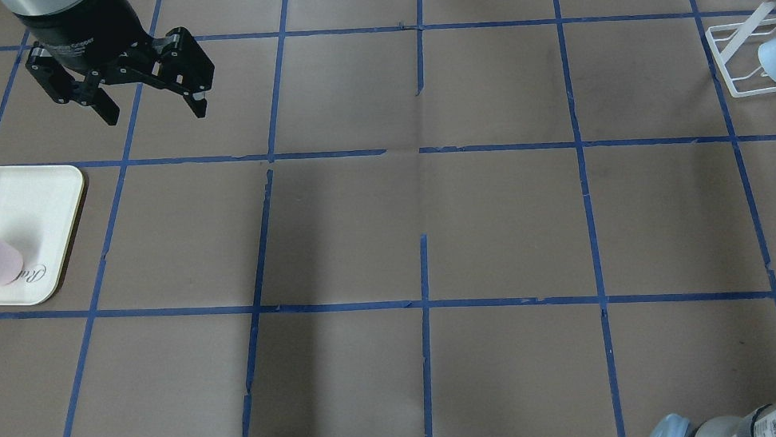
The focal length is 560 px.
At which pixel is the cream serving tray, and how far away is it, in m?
(37, 207), 0.874 m
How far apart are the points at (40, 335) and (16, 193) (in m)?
0.24
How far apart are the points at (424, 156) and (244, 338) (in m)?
0.37
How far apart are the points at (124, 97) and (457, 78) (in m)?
0.57
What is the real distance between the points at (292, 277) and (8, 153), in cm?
53.9
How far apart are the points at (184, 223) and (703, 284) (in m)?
0.76
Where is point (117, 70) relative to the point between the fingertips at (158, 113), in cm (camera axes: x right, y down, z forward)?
0.3, -3.0, -8.6
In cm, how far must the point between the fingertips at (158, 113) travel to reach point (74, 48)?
14.1
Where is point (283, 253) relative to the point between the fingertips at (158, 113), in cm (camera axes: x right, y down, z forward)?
7.0, 18.7, 25.7
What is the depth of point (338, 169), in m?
0.88
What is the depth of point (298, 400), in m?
0.74
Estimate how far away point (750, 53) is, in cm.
91.1
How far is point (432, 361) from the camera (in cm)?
75.0
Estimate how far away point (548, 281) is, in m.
0.79
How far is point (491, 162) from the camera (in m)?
0.87
